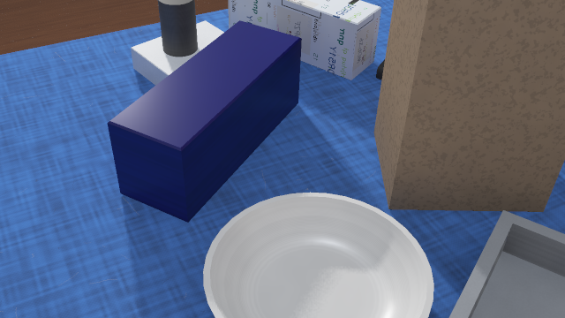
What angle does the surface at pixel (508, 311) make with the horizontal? 0 degrees
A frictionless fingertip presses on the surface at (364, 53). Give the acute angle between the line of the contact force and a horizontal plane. 0 degrees
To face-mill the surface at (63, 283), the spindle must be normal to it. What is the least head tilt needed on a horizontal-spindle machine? 90 degrees
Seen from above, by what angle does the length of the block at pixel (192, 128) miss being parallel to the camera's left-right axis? 62 degrees
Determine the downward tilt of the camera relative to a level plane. 40 degrees
